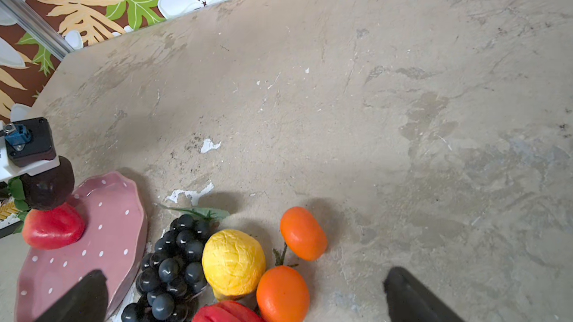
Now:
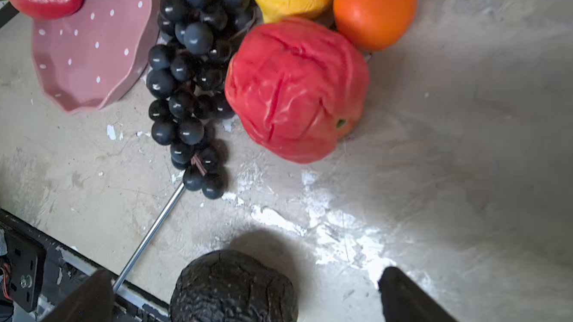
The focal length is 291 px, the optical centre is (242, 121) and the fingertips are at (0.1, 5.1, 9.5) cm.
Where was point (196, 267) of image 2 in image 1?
out of view
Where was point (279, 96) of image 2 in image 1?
out of view
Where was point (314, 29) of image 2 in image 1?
[239, 318]
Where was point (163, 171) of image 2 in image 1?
out of view
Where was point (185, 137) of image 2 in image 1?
out of view
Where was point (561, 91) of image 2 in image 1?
out of view
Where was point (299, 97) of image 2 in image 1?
out of view
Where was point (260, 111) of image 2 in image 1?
out of view
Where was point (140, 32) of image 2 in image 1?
[121, 277]
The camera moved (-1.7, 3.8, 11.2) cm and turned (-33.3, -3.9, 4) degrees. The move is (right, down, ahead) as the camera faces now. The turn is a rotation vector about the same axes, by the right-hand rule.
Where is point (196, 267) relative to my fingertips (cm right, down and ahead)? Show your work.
In image 1: out of view, so can't triangulate
Depth by eye: about 18.4 cm
Right of the camera: about -2.9 cm
Down from the camera: about 8.6 cm
Offset = (right, down, depth) - fingertips = (-2.9, 8.6, 18.4) - (0.1, 5.1, 9.5) = (-3.0, 3.5, 8.9) cm
Would closing now pinch that exact spot? no
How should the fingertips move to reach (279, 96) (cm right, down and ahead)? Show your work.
In image 1: out of view, so can't triangulate
Depth by eye: about 13.4 cm
Right of the camera = (x - centre x) * depth / focal length = (279 - 242) * 13.4 / 291 = 1.7 cm
Down from the camera = (y - centre y) * depth / focal length = (96 - 121) * 13.4 / 291 = -1.2 cm
Offset = (right, down, depth) - fingertips = (1.7, -1.2, 13.4) - (0.1, 5.1, 9.5) = (1.6, -6.3, 3.9) cm
Would closing now pinch that exact spot? no
